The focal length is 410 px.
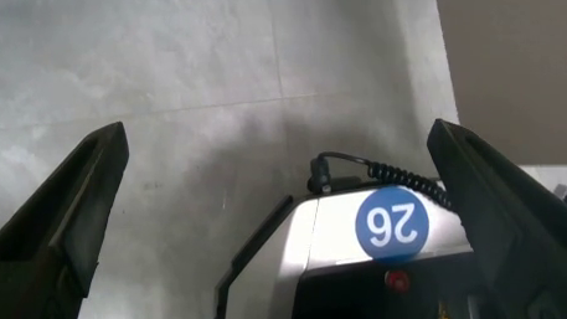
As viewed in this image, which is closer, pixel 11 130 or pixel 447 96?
pixel 11 130

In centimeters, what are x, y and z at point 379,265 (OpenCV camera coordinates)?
(11.9, 13.2, 51.4)

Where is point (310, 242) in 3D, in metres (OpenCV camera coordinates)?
(0.032, 0.103, 0.501)

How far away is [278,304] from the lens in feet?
1.605

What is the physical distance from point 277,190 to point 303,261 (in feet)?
0.820

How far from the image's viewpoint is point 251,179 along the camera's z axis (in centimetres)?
73.0

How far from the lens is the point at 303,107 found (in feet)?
2.454

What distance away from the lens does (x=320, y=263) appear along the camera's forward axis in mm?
503

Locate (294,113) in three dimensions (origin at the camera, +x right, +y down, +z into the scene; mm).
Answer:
(19, -85, 745)

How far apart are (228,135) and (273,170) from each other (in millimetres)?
103

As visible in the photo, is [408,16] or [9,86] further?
[408,16]

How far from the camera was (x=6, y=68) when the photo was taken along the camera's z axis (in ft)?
2.125

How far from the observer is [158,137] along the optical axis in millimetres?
698

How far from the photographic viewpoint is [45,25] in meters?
0.657

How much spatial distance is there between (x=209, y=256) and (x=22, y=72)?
45.9 centimetres

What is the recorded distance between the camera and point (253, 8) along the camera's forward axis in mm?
725

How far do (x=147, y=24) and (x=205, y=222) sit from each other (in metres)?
0.370

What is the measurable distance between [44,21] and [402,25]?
0.658 meters

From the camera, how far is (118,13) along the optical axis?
67.9cm

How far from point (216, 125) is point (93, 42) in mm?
261
